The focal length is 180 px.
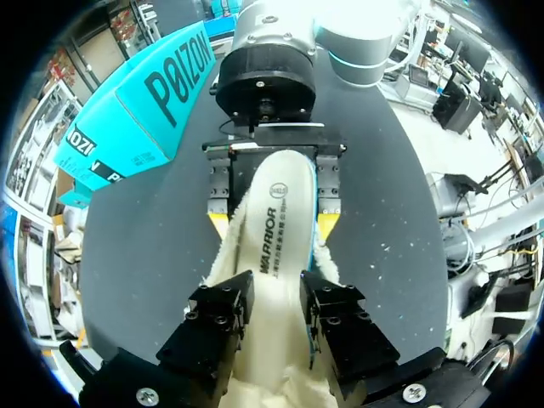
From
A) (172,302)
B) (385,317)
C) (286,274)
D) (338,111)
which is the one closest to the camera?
(286,274)

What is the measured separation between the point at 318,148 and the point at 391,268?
152mm

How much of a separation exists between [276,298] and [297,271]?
0.083ft

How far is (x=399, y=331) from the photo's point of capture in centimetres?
13.6

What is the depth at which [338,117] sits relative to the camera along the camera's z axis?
0.808ft

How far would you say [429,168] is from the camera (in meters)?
1.016

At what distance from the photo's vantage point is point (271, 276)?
0.125 m

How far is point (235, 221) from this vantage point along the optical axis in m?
0.149

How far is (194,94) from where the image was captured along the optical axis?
0.286 meters

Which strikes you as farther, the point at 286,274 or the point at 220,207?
the point at 220,207

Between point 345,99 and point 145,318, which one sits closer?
point 145,318

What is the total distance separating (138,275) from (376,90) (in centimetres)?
54.0

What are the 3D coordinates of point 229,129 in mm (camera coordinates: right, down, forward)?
(-75, -123, 252)

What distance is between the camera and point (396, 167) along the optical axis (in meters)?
0.208

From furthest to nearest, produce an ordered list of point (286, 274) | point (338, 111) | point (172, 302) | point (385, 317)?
1. point (338, 111)
2. point (172, 302)
3. point (385, 317)
4. point (286, 274)

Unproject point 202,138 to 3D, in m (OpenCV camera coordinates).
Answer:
(-0.119, -0.113, 0.253)

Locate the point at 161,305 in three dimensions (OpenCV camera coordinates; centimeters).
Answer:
(-14.6, 12.2, 16.9)

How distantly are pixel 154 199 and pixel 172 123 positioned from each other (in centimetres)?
12.4

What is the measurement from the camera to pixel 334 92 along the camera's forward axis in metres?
0.273

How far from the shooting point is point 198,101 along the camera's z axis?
29.6 centimetres

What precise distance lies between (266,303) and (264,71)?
6.06 inches

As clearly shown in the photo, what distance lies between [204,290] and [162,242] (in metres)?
0.160

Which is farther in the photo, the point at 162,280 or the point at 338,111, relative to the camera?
the point at 338,111
